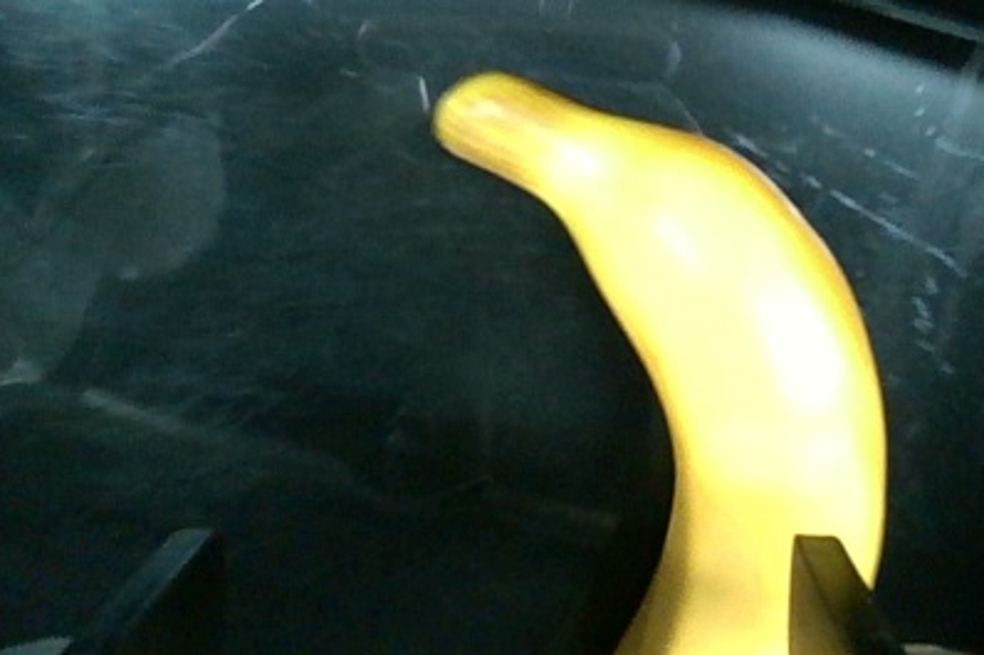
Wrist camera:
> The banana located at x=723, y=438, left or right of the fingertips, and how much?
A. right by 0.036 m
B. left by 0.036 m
A. right by 0.036 m
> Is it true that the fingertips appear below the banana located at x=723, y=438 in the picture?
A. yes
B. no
A. yes
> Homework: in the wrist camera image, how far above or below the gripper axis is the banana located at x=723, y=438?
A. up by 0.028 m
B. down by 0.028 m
A. up by 0.028 m
